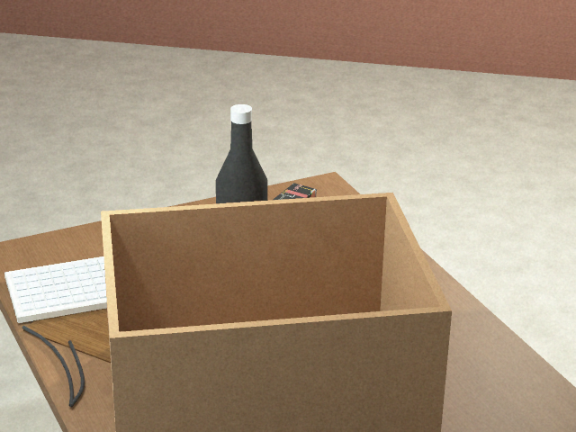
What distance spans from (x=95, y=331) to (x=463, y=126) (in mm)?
2291

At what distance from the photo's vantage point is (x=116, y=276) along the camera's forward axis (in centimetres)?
173.4

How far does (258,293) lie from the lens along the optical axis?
1785mm

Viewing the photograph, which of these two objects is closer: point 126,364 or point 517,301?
point 126,364

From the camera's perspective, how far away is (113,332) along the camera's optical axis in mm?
1445

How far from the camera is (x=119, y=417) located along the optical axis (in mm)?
1491

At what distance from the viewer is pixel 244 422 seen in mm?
1525

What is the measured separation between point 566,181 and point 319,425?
2228 mm

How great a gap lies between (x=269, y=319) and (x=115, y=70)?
8.557 ft

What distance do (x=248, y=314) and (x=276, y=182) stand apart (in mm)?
1799

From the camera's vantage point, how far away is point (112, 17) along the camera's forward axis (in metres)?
4.46

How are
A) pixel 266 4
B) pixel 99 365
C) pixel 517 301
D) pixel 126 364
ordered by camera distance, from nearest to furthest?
pixel 126 364, pixel 99 365, pixel 517 301, pixel 266 4

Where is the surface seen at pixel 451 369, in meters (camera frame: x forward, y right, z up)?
(1.770, 0.228, -0.214)

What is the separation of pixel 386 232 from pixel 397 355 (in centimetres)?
28.4

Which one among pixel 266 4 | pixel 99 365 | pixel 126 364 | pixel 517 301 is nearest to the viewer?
pixel 126 364

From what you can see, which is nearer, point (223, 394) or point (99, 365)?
point (223, 394)

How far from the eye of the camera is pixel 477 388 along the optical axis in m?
1.73

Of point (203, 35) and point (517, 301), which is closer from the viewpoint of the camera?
point (517, 301)

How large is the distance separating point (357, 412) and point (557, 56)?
2.91m

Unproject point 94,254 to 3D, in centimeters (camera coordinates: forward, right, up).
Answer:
(202.9, -30.9, -6.1)

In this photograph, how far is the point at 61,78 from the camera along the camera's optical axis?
4209mm

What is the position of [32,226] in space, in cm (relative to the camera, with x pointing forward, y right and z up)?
(334.3, -67.2, -2.7)

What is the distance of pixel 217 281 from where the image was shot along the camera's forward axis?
1.76 m
